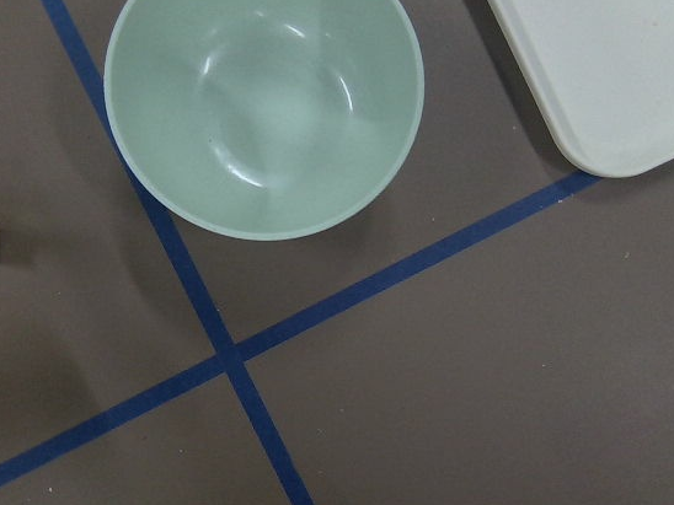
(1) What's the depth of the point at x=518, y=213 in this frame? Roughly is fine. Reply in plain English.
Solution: Maybe 301 mm.
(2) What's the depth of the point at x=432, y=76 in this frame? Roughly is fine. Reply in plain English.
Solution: Maybe 301 mm.
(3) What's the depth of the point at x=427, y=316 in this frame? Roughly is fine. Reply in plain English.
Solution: Maybe 296 mm.
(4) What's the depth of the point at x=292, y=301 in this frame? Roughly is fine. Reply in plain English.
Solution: Maybe 291 mm.
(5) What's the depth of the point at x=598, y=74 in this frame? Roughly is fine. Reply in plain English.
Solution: Maybe 305 mm.
